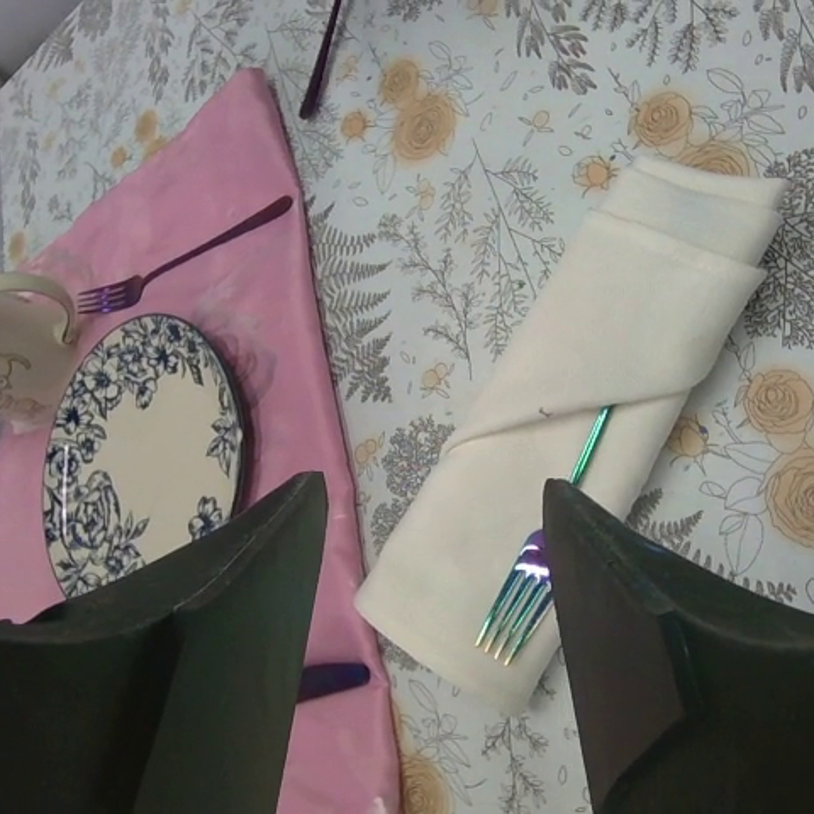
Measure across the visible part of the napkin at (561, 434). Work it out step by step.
True size ≈ 24.3 cm
Edges: (431, 669), (705, 174)
Size in the image = √((705 - 431)² + (669 - 174)²) = 566 px
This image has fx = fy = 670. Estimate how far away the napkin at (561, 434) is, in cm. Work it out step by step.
Distance from the camera = focal length · true size / size in the image = 670 · 24.3 / 566 = 28.8 cm
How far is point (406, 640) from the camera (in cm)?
30.6
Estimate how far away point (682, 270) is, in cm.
26.4
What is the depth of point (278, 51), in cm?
47.3
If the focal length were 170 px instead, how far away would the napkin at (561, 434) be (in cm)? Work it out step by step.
Distance from the camera = focal length · true size / size in the image = 170 · 24.3 / 566 = 7.3 cm
